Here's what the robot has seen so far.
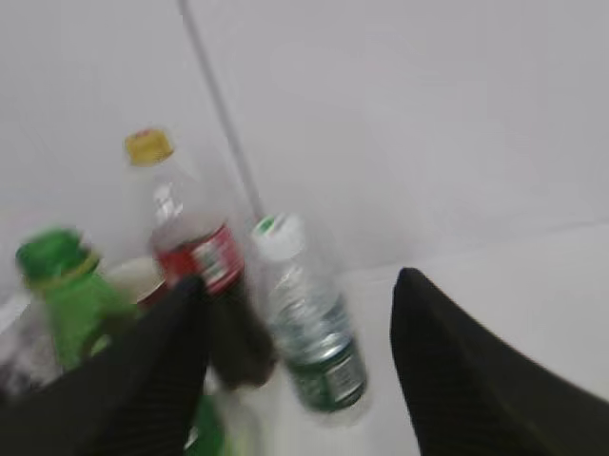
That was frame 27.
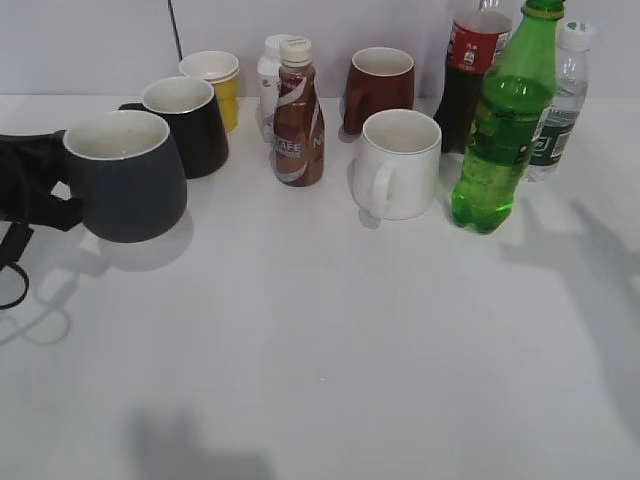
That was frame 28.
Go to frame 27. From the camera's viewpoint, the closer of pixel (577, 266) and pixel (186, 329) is pixel (186, 329).
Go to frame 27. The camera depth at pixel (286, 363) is 31.6 centimeters.
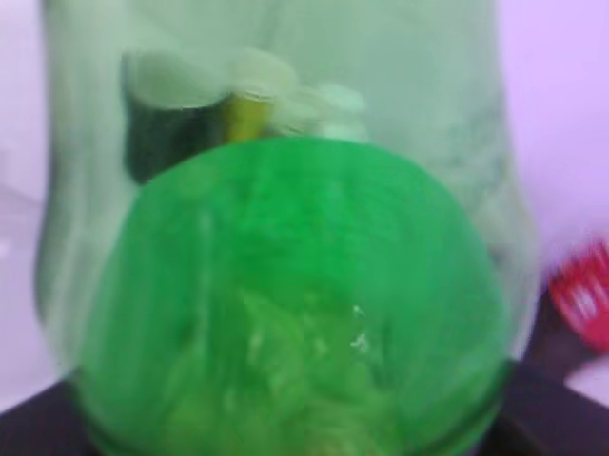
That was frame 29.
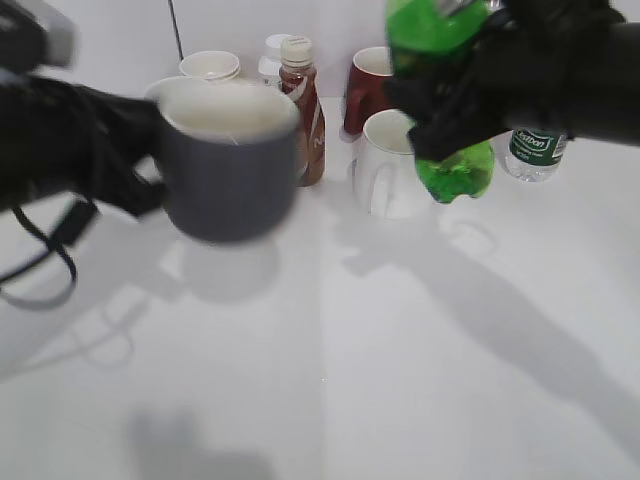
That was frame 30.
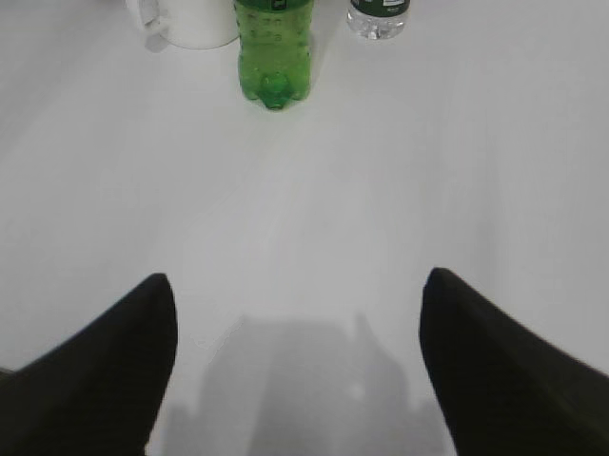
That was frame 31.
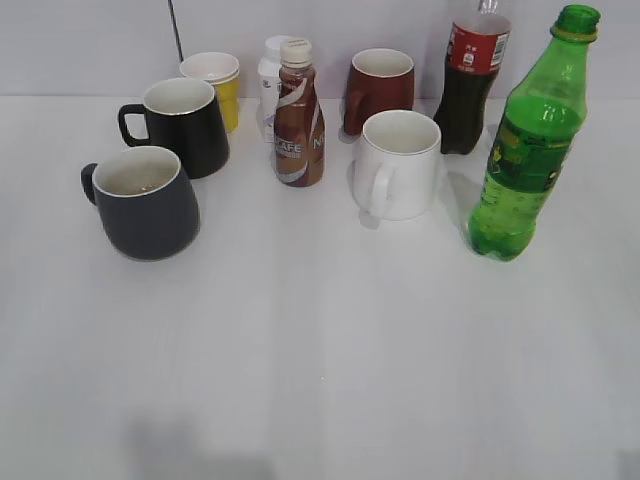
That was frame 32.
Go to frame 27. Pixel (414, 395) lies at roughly 10.3 centimeters from the camera.
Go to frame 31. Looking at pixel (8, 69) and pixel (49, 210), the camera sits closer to pixel (49, 210).
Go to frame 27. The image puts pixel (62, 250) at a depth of 20.1 centimeters.
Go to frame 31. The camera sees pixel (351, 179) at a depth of 34.3 centimeters.
